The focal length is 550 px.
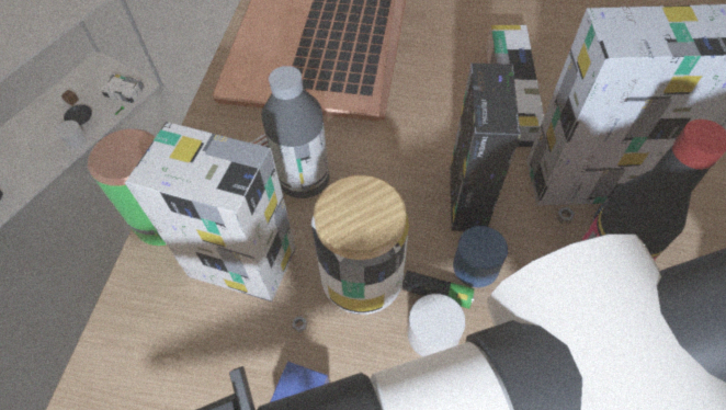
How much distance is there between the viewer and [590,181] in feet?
1.883

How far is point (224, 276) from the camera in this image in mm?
535

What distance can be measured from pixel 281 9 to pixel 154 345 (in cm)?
49.2

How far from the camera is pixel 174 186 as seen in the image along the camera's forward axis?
42.4 centimetres

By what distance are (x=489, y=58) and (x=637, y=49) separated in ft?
0.983

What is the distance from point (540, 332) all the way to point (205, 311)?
36.7 centimetres

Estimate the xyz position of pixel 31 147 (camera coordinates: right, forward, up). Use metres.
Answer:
(-0.925, 1.539, 0.160)

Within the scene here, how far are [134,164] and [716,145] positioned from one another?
18.21 inches

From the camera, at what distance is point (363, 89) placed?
69.5 centimetres

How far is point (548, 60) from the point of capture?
28.98 inches

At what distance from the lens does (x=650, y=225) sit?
42.0cm

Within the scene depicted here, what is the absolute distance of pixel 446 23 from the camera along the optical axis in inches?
30.69

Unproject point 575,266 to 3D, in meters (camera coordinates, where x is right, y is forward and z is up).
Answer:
(0.113, 0.290, -0.033)

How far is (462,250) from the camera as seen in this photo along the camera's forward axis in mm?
531

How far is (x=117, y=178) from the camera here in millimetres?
490

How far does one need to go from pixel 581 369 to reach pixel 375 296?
25.7cm

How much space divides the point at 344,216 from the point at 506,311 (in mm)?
179

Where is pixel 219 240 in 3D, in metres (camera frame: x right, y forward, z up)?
(-0.121, 0.463, -0.030)
